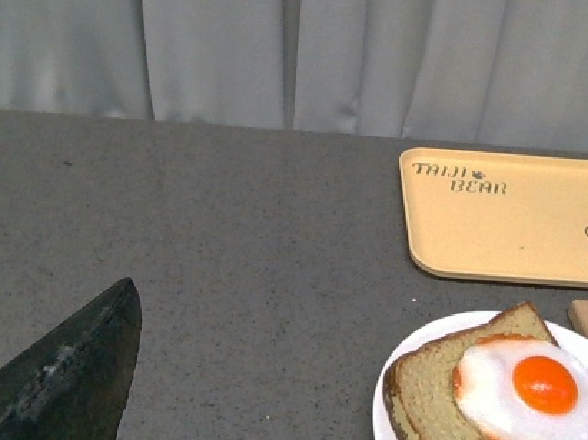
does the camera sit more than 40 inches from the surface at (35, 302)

no

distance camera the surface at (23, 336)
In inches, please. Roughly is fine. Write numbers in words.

eighteen inches

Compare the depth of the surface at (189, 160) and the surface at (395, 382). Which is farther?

the surface at (189, 160)

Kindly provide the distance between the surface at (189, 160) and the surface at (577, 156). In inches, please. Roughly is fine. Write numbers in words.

nineteen inches

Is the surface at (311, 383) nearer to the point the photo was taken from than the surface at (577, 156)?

yes

